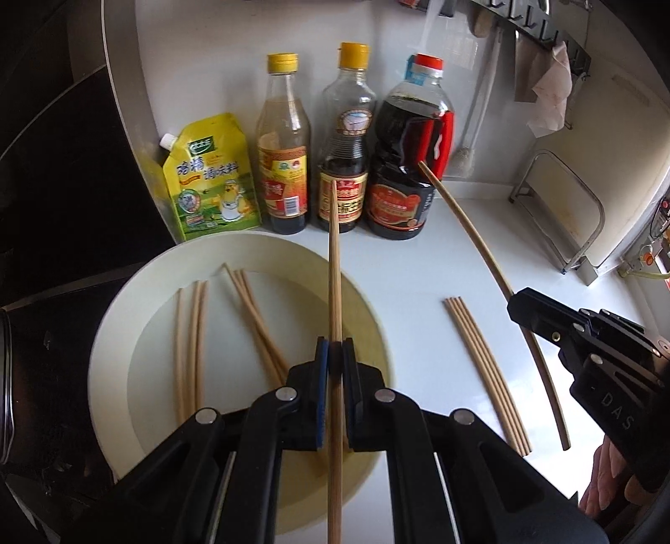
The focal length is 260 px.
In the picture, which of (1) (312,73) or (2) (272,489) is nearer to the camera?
(2) (272,489)

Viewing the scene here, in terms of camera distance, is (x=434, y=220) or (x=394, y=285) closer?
(x=394, y=285)

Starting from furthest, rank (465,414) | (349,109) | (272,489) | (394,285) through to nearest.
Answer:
(394,285) → (349,109) → (465,414) → (272,489)

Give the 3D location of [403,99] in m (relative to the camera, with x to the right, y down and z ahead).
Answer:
(0.076, -0.200, 0.225)

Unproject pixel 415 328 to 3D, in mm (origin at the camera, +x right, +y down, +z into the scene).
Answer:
(96, 58, 291)

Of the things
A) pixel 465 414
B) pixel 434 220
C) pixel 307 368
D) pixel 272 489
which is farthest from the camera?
pixel 434 220

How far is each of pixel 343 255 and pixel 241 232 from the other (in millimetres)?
146

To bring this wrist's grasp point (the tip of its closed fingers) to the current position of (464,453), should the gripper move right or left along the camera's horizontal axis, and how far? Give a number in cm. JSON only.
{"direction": "right", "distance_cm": 3.6}

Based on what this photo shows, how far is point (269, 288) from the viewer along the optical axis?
11.11 inches

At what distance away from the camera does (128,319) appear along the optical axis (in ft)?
0.70

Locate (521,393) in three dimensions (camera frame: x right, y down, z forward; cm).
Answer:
(23.9, 14.5, 23.9)

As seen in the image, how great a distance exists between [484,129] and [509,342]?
35.5 centimetres

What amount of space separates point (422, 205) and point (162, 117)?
1.219 ft

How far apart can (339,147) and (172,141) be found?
22.1 centimetres

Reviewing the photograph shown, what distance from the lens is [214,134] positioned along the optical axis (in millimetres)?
271

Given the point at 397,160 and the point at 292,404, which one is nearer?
the point at 292,404

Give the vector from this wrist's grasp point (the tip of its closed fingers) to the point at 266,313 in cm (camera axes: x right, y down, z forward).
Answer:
(-7.2, 0.1, 13.5)

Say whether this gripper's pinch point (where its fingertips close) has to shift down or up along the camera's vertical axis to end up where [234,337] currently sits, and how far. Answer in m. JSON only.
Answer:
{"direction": "down", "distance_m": 0.025}

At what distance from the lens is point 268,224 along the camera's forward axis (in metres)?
0.38

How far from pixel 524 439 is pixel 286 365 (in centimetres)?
29.8

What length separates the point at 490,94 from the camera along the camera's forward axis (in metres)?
0.28

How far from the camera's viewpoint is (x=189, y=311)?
0.841 ft

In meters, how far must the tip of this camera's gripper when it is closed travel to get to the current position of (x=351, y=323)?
0.12

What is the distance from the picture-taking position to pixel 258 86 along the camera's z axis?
0.24m

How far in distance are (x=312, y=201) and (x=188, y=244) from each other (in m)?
0.19

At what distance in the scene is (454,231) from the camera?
0.40m

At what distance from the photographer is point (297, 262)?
0.26 m
